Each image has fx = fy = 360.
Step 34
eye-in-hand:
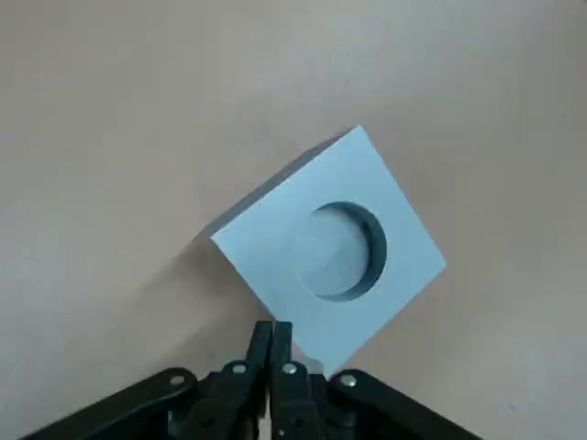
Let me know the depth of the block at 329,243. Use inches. 7.3 in from the camera.
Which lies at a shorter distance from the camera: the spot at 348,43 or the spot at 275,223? The spot at 275,223 is closest.
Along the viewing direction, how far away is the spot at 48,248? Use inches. That's 8.2 in.
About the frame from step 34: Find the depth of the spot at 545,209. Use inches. About 12.2 in from the camera.
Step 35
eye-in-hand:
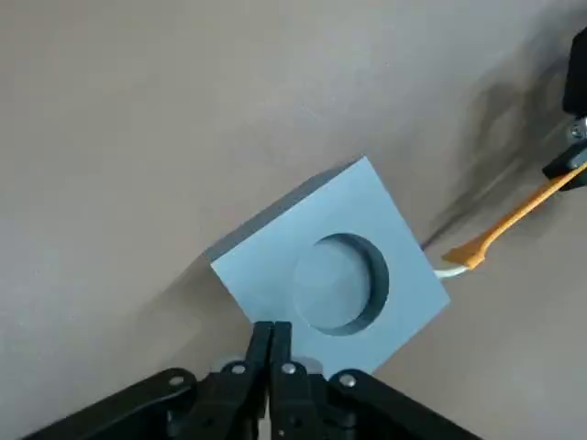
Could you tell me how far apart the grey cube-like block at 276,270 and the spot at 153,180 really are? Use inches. I'd say 4.4 in.
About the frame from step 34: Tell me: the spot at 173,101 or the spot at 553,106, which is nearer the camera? The closer one is the spot at 173,101.
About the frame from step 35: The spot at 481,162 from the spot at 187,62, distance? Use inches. Roughly 9.1 in in a straight line.
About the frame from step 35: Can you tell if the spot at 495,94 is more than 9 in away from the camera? yes
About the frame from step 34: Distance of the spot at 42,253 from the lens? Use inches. About 8.2 in.
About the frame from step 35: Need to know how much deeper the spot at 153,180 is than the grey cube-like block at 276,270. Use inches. I'd say 2.3 in.
